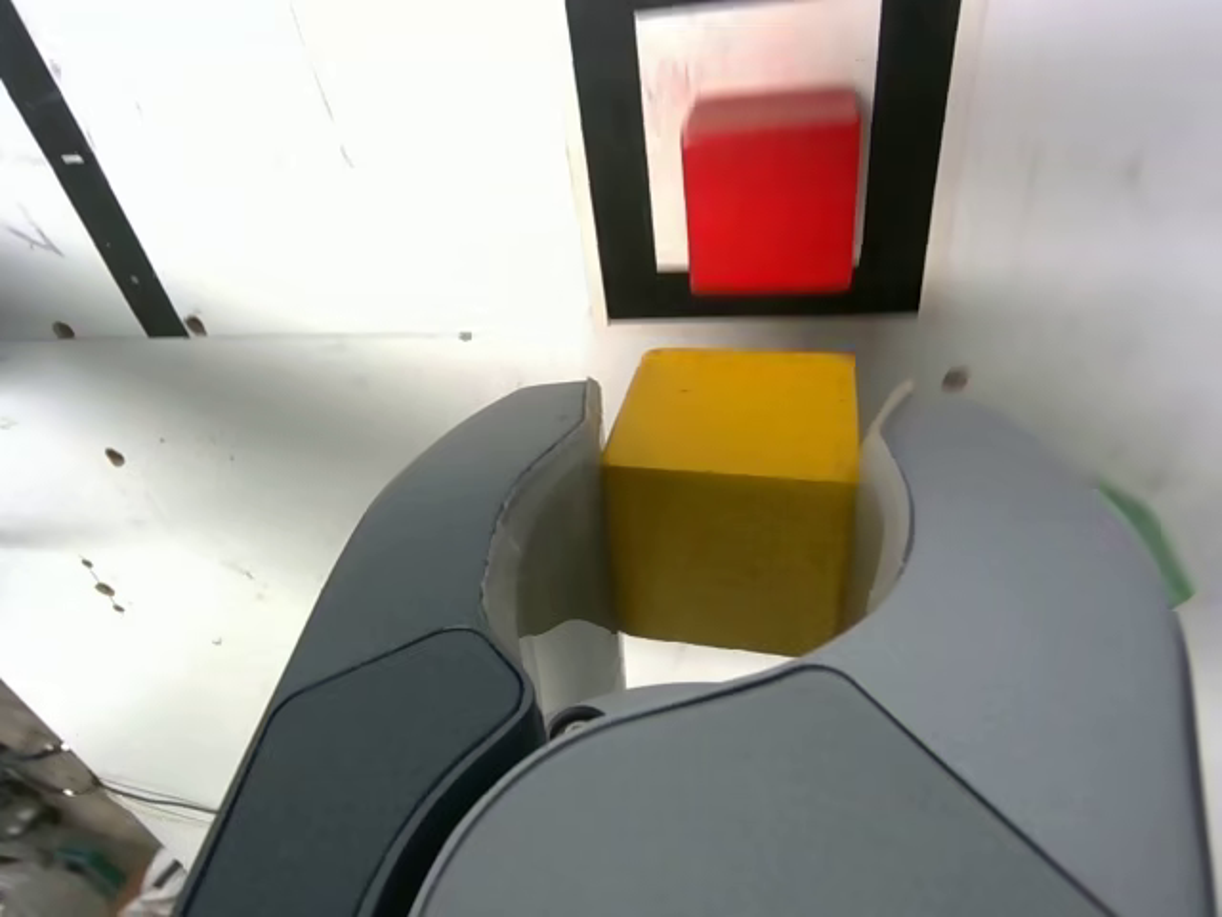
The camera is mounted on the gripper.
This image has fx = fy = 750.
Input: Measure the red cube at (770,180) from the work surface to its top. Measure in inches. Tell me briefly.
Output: As it sits, the red cube at (770,180) is 1.6 in tall.
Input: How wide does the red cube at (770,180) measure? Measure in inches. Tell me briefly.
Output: The true width of the red cube at (770,180) is 1.6 in.
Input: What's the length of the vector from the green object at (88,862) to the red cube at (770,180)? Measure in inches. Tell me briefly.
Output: Straight-line distance, the green object at (88,862) to the red cube at (770,180): 153.0 in.
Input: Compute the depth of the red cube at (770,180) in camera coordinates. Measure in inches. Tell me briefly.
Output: The estimated depth of the red cube at (770,180) from the camera is 6.8 in.
